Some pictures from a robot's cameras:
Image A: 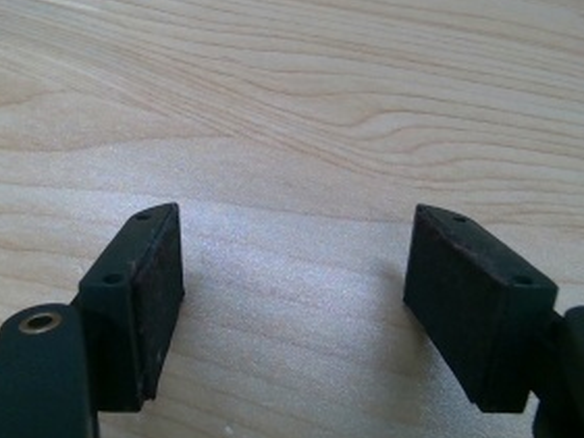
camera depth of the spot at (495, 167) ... 13 centimetres.
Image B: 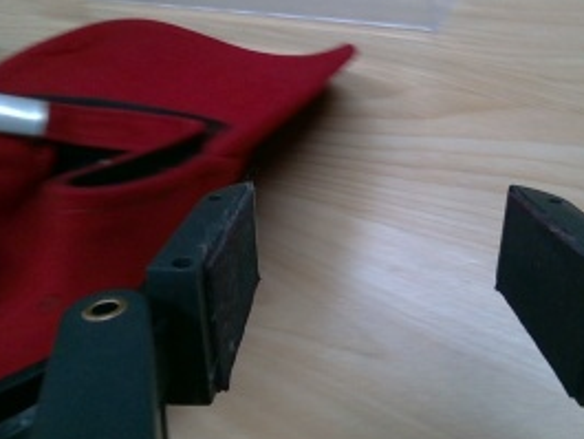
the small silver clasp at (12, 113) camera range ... 21 centimetres.
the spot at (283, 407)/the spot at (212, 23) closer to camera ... The spot at (283, 407).
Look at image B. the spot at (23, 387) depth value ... 7 centimetres.
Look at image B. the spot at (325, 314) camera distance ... 18 centimetres.
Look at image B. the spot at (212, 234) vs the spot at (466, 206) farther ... The spot at (466, 206).
